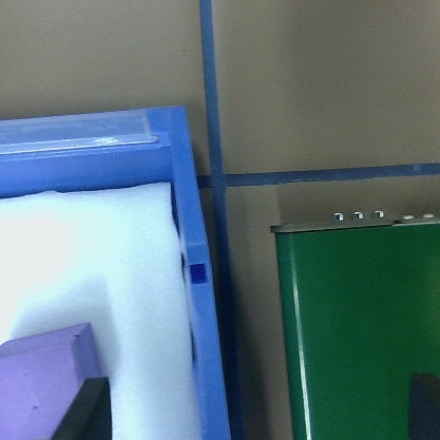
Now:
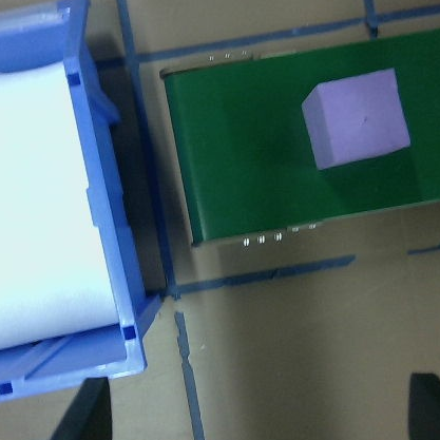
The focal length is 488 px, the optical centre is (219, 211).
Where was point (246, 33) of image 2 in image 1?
[359, 164]
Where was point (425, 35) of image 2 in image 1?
out of view
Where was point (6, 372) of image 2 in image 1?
out of view
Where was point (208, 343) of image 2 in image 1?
out of view
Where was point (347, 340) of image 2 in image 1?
out of view
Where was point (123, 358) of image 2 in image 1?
out of view
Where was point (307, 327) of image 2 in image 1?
out of view
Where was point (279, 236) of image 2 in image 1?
hidden
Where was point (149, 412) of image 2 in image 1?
out of view
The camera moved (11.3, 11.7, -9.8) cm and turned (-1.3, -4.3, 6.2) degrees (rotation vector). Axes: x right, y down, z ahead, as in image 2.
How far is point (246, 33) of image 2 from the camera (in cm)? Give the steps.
In image 1: (359, 164)
Lens distortion: small
Without the rotation = (359, 164) rotated by (1.3, 4.3, -6.2) degrees = (393, 134)
Shift in x = 393 - 246 = 147 px
Pixels from centre = 393 - 219 = 174 px
Depth = (focal length * move right - pixels from centre * move ahead) / shift = (488 * 11.3 - 174 * (-9.8)) / 147 = (5514.4 - (-1705.2)) / 147 = 7219.6 / 147 = 49.1 cm
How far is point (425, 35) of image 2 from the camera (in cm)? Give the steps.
In image 1: out of view, so can't triangulate
Depth by eye ≈ 41.8 cm
